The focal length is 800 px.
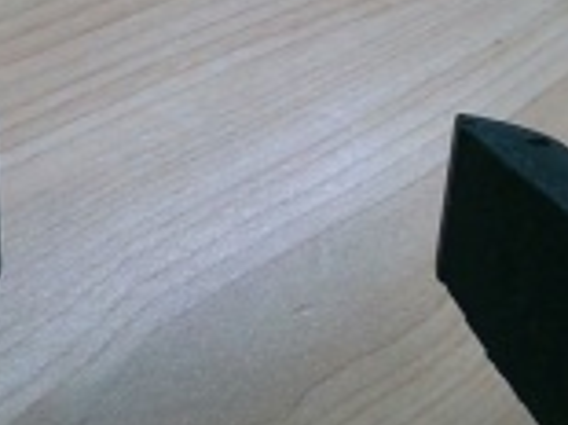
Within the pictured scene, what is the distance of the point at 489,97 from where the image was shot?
17.7cm

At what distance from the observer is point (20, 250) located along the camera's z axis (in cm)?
13.5

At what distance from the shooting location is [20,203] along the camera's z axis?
0.14m

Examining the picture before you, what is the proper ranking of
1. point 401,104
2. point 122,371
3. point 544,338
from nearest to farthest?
1. point 544,338
2. point 122,371
3. point 401,104

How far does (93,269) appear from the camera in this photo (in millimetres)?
136

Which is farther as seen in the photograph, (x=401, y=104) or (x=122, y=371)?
(x=401, y=104)

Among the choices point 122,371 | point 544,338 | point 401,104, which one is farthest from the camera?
point 401,104

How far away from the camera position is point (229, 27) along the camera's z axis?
17.4cm

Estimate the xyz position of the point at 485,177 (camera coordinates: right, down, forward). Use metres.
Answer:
(0.022, -0.004, 0.095)

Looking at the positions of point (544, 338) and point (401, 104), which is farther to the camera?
point (401, 104)

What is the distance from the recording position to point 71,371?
4.94 inches

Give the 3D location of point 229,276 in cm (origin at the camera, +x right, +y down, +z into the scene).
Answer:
(-1.0, 1.1, 14.0)

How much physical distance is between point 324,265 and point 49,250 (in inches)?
1.91

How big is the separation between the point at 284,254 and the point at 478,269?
52 millimetres

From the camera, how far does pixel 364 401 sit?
13.4 centimetres

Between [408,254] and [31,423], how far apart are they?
0.236 feet

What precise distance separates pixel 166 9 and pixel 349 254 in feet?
0.23

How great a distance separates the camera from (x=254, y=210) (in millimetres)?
149

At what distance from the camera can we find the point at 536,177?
8.8 cm

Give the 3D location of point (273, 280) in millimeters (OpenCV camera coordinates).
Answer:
(-2, 12, 142)

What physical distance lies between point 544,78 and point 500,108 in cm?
1.5

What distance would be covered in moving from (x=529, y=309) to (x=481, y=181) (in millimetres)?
16

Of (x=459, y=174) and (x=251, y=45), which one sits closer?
(x=459, y=174)
